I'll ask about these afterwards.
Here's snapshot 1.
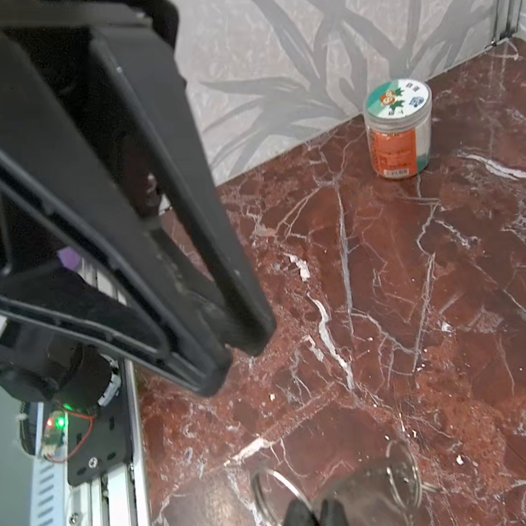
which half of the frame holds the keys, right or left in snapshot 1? right
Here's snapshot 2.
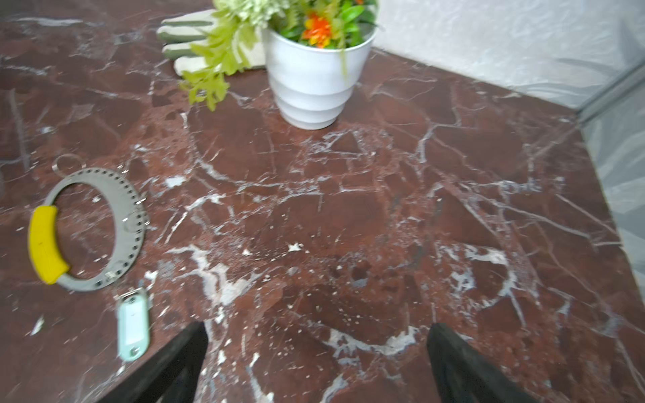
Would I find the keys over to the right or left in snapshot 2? left
